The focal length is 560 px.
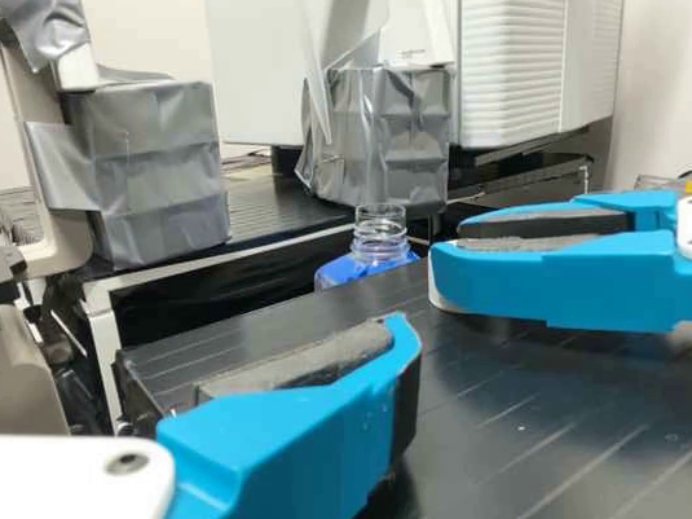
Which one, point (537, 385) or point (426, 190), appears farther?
point (426, 190)

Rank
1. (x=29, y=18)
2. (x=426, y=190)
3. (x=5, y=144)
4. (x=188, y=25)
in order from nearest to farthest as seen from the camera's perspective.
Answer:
(x=29, y=18) → (x=426, y=190) → (x=5, y=144) → (x=188, y=25)

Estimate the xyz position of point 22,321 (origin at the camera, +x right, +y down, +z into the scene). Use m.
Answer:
(-0.231, 0.044, 0.402)

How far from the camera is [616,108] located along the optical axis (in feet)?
2.490

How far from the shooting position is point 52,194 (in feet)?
1.104

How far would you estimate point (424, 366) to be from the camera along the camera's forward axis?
226 millimetres

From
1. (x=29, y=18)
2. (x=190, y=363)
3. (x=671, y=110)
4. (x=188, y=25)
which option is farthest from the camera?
(x=188, y=25)

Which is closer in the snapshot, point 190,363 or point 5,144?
point 190,363

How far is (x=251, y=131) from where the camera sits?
2.309 ft

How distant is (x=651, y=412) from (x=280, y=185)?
49.7 centimetres

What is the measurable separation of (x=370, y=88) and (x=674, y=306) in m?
0.311

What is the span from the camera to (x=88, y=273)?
366 mm

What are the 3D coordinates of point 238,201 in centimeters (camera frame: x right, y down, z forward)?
(-10.8, -5.9, 56.7)

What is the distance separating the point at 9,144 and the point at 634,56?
0.996 metres

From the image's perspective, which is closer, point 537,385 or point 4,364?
point 537,385

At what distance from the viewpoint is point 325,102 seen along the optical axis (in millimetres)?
456

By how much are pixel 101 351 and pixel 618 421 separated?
0.314m

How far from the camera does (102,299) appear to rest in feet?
1.212

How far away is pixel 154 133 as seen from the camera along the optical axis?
0.363 m

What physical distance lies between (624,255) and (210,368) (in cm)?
16.3

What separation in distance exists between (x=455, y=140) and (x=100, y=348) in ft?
1.150

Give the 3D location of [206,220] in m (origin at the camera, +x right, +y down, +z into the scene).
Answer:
(-0.099, -0.027, 0.397)

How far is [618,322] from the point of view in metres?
0.201
